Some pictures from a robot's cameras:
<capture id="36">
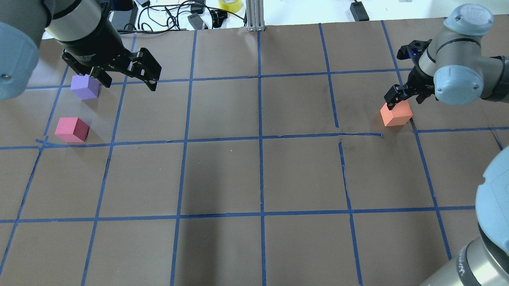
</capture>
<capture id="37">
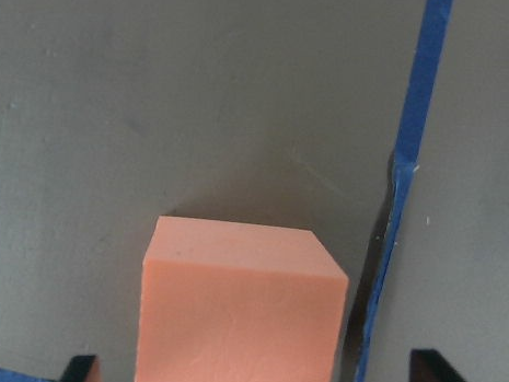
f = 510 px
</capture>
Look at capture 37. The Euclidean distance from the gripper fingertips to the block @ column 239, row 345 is 0.015 metres.
